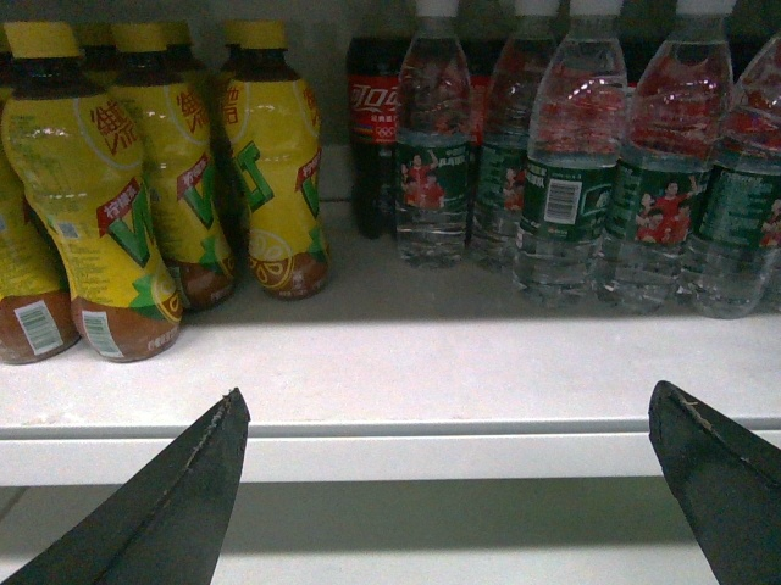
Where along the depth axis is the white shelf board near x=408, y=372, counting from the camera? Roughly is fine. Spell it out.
Thirty-four centimetres
